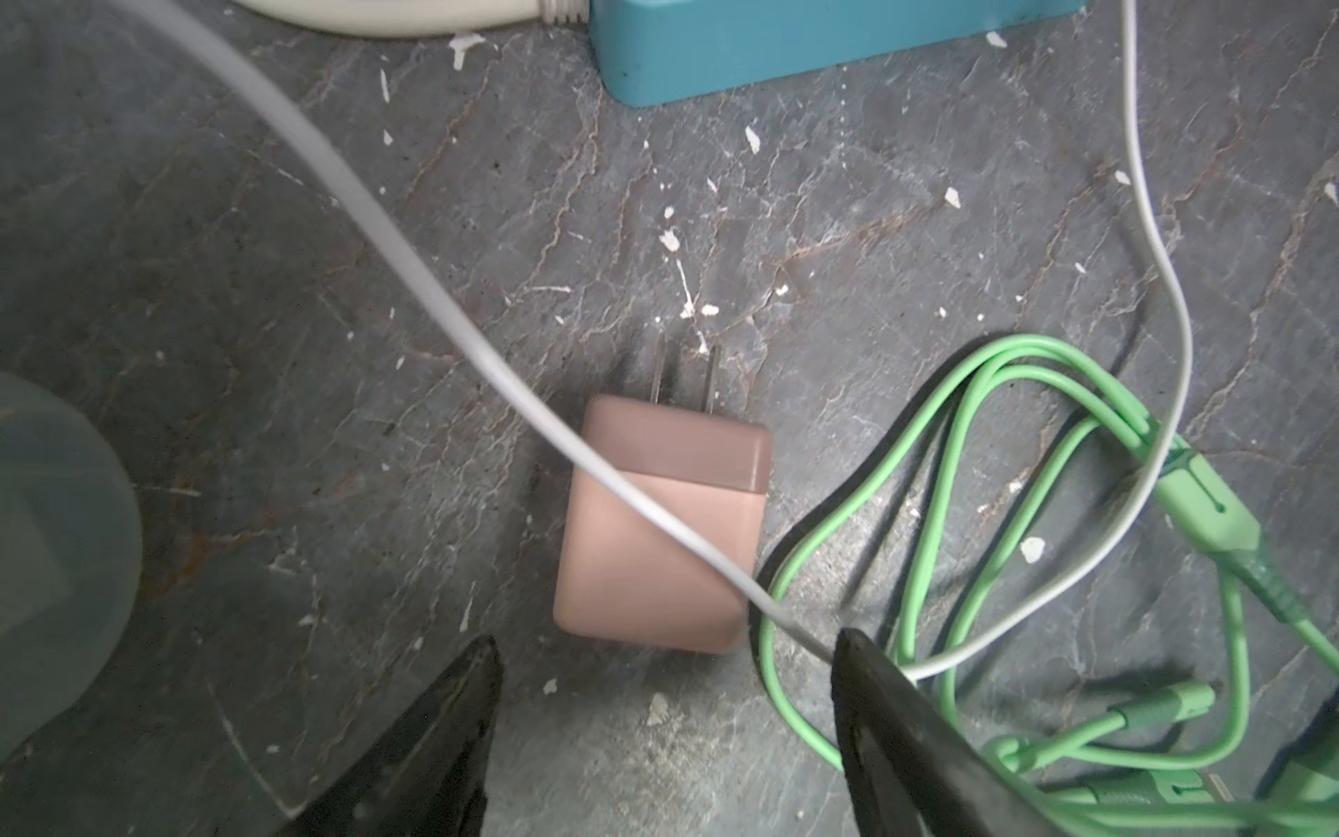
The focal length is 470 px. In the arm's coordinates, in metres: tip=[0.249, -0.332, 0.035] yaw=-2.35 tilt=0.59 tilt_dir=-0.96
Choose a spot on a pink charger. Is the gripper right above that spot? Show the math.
Pink charger: at (652, 550)
Spot straight below the gripper: (668, 663)
Error right in the picture ≈ -0.003 m
Error up in the picture ≈ 0.021 m
Picture right, in the arm's axes = (cos(yaw), sin(yaw)) = (cos(-2.35), sin(-2.35)) = (-0.703, -0.711)
Picture up, in the arm's axes = (-sin(yaw), cos(yaw)) = (0.711, -0.703)
Move = error right × picture right + error up × picture up = -0.003 × (-0.703, -0.711) + 0.021 × (0.711, -0.703) = (0.017, -0.013) m
New position = tip + move = (0.249, -0.332) + (0.017, -0.013) = (0.266, -0.345) m
Length of the move = √(0.017² + (-0.013)²) = 0.021 m
Lined up (within 0.02 m)? 0.021 ≥ 0.02, so no
